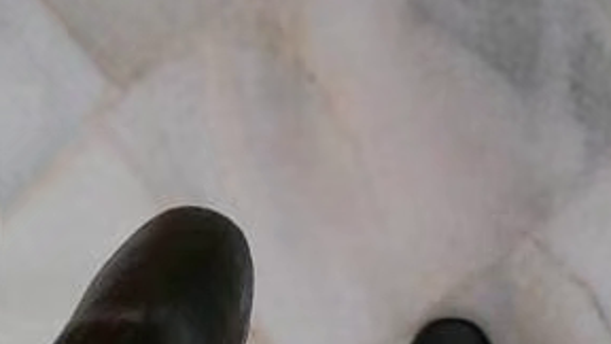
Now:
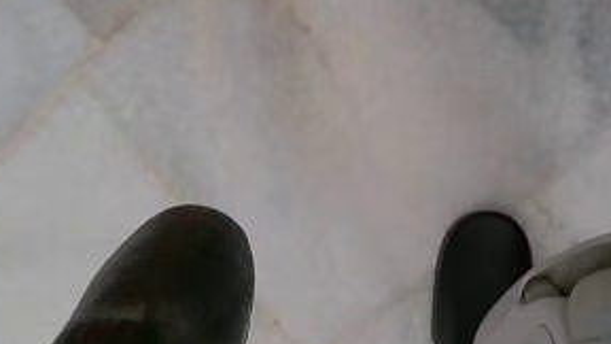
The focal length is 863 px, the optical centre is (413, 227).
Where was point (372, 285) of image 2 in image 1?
[375, 321]
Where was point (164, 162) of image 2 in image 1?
[175, 203]
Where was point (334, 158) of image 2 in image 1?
[338, 197]
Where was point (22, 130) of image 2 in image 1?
[41, 174]
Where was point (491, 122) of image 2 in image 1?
[488, 162]
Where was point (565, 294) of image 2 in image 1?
moved
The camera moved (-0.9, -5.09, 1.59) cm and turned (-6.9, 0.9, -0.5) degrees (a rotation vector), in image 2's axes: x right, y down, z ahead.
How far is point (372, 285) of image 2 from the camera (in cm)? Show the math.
Same point in image 1: (375, 321)
Lens distortion: small
Corrected for the turn = (375, 321) rotated by (6.9, -0.9, 0.5) degrees = (361, 216)
Shift in y = 216 - 285 = -69 px
Pixels from centre = 216 - 227 = -11 px
Depth = (focal length × move down - pixels from centre × move ahead) / shift = (863 × (-5.09) - (-11) × 1.59) / (-69) = (-4392.67 - (-17.49)) / (-69) = -4375.18 / (-69) = 63.4 cm
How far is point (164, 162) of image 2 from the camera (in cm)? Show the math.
Same point in image 1: (175, 203)
Lens distortion: small
Corrected for the turn = (175, 203) rotated by (6.9, -0.9, 0.5) degrees = (158, 96)
Shift in y = 96 - 162 = -66 px
Pixels from centre = 96 - 227 = -131 px
Depth = (focal length × move down - pixels from centre × move ahead) / shift = (863 × (-5.09) - (-131) × 1.59) / (-66) = (-4392.67 - (-208.29)) / (-66) = -4184.38 / (-66) = 63.4 cm
